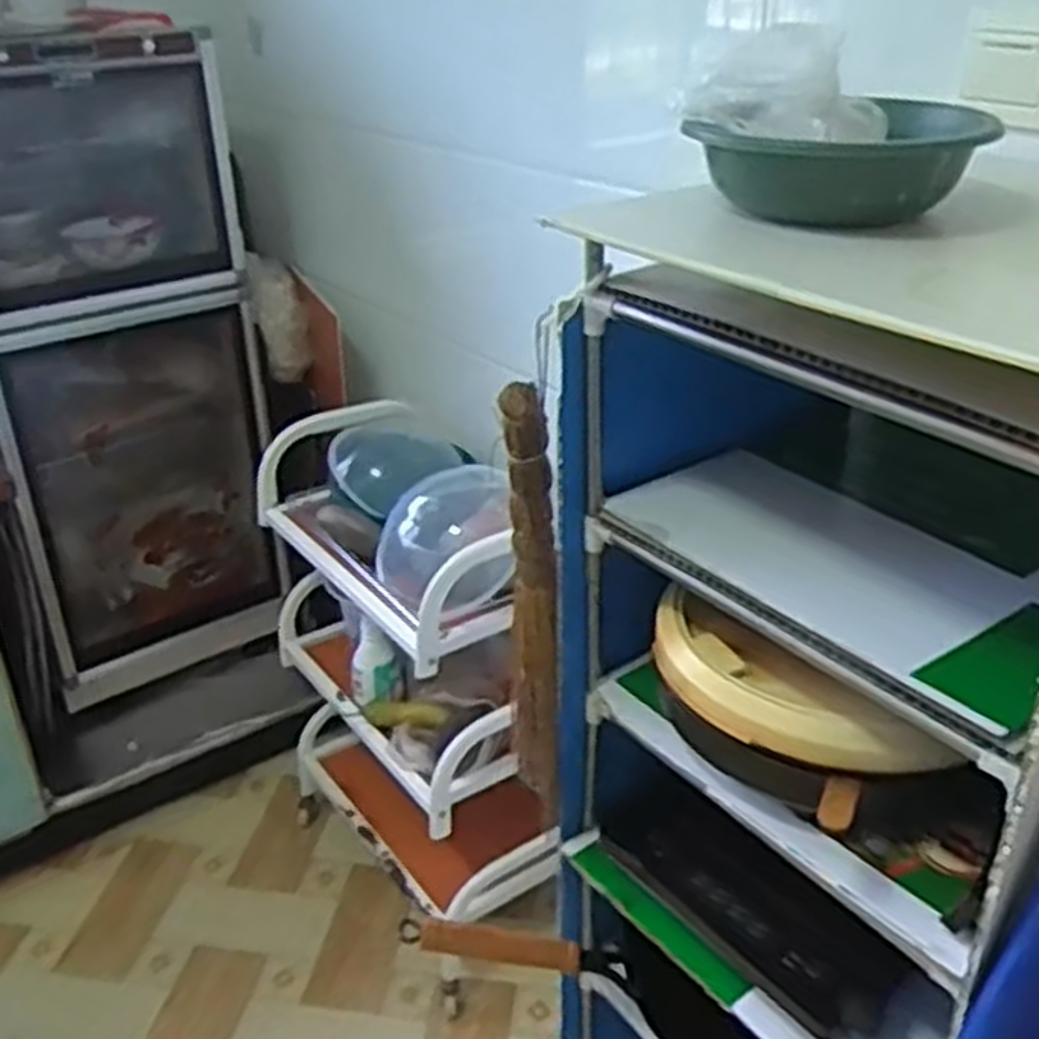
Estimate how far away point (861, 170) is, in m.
0.738
